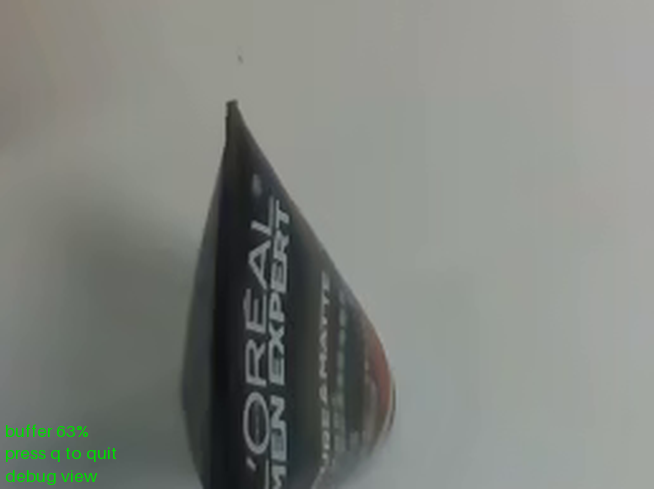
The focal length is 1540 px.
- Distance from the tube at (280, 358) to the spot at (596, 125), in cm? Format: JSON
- {"answer_cm": 15}
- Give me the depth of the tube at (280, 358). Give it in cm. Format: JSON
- {"answer_cm": 28}
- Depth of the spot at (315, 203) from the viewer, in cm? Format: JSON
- {"answer_cm": 39}
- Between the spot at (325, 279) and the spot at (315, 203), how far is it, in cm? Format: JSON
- {"answer_cm": 9}
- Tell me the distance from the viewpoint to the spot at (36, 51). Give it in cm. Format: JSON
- {"answer_cm": 40}
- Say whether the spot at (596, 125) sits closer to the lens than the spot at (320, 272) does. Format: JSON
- {"answer": false}
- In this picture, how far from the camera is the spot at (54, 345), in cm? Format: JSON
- {"answer_cm": 39}
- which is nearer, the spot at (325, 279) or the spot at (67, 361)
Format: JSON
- {"answer": "spot at (325, 279)"}
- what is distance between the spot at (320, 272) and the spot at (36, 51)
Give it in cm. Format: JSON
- {"answer_cm": 14}
